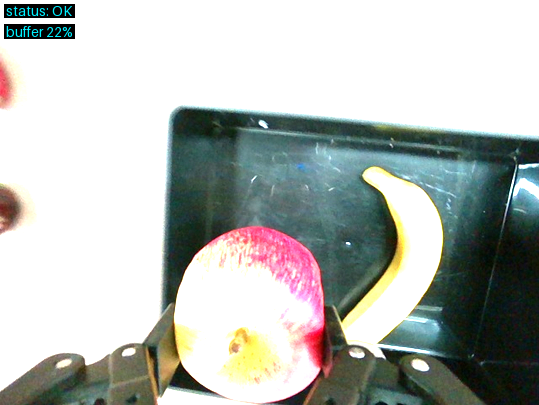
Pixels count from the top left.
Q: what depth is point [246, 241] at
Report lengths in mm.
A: ~143 millimetres.
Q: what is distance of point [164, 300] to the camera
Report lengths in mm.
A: ~272 millimetres.
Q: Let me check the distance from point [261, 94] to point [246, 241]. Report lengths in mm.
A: ~227 millimetres.
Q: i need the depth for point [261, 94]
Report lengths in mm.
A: ~330 millimetres.
